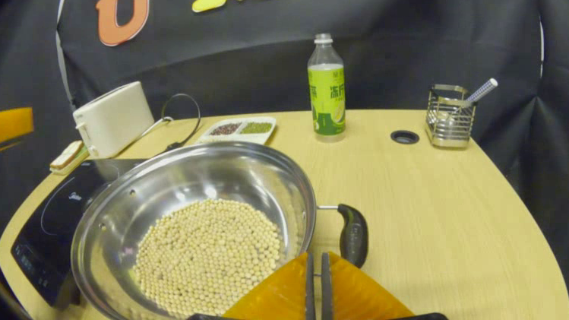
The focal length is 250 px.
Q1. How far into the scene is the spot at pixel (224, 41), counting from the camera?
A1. Approximately 0.642 meters.

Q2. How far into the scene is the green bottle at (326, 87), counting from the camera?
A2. Approximately 0.387 meters.

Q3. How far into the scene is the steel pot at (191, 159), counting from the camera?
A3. Approximately 0.335 meters.

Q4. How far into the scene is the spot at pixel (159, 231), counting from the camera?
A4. Approximately 0.276 meters.

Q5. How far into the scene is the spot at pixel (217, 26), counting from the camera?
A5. Approximately 0.619 meters.

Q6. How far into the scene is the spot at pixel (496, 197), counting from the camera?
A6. Approximately 0.241 meters.

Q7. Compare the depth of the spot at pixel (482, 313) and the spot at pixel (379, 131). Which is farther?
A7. The spot at pixel (379, 131).

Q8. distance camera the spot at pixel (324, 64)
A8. Approximately 0.371 meters.

